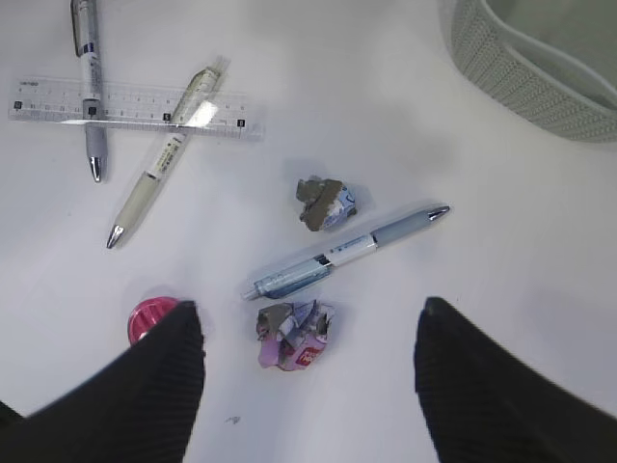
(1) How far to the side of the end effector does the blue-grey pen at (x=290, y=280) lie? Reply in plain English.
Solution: Taken left-right from the claw, the blue-grey pen at (x=290, y=280) is located 0.007 m left.
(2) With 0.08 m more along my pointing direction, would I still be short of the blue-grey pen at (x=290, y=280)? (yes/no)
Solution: yes
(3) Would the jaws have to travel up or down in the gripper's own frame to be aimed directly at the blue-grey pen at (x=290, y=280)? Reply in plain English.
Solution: For pointing at the blue-grey pen at (x=290, y=280), the required vertical shift in the gripper frame is down.
